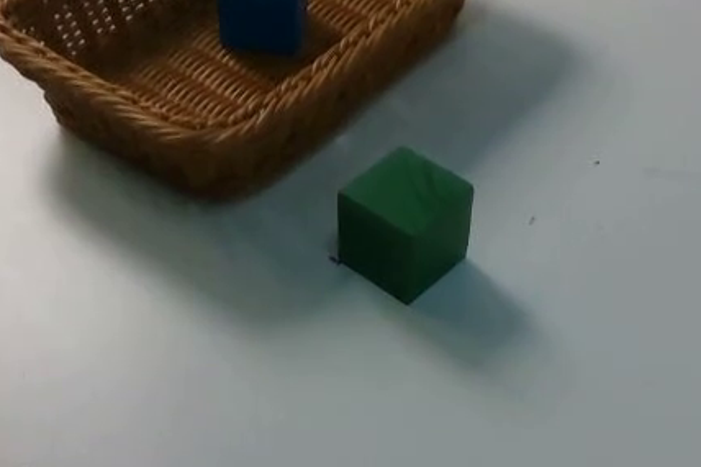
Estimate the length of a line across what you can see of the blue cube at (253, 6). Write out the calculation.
True size: about 5.3 cm
Edges: (218, 6), (305, 6)
Size in the image = 305 - 218 = 87 px
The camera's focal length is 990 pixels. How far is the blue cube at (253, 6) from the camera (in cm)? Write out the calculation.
Distance from the camera = focal length * true size / size in the image = 990 * 5.3 / 87 = 60.3 cm
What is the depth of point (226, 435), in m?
0.467
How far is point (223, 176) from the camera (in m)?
0.547
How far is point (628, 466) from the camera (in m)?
0.457
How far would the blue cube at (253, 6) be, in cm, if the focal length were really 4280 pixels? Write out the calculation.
Distance from the camera = focal length * true size / size in the image = 4280 * 5.3 / 87 = 260.7 cm
